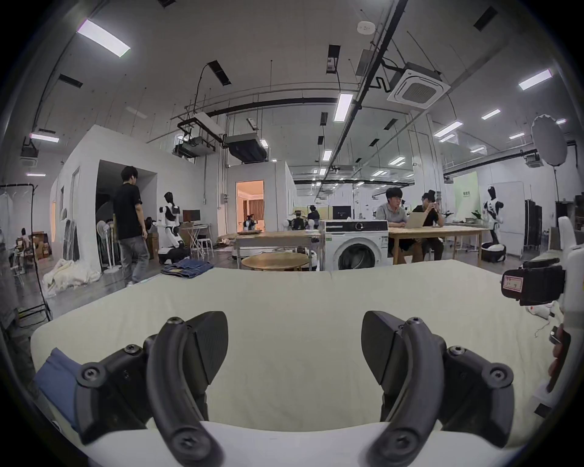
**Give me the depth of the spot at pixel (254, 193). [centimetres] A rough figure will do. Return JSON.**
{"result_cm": 665}

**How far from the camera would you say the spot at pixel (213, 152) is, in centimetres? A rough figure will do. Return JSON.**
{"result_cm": 536}

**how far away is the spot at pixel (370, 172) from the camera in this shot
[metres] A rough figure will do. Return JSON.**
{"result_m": 8.15}

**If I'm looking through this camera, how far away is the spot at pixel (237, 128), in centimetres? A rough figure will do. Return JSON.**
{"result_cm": 613}

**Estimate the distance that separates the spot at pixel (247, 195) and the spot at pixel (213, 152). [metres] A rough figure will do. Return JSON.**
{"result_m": 2.20}

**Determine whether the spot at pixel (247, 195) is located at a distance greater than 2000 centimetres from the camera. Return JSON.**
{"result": false}

